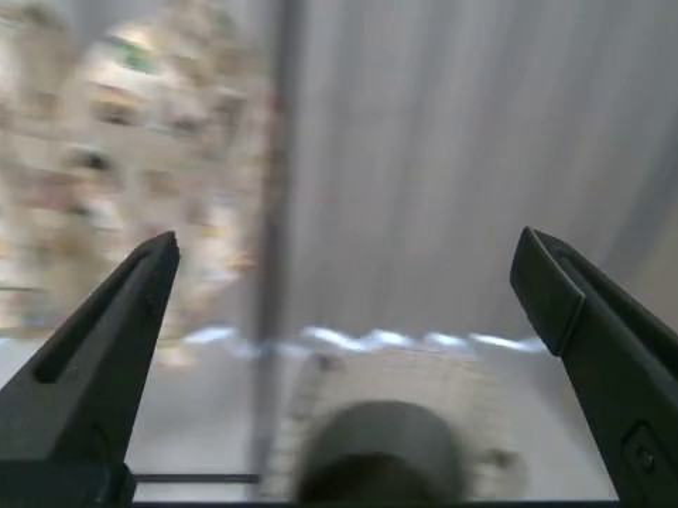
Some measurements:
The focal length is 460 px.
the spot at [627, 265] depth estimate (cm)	125.3
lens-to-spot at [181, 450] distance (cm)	111.7
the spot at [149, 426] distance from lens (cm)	115.3
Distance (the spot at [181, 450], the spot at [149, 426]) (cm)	11.5
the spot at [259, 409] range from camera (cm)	127.3
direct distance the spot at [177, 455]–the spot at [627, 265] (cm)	127.5
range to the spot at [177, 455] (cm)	110.7
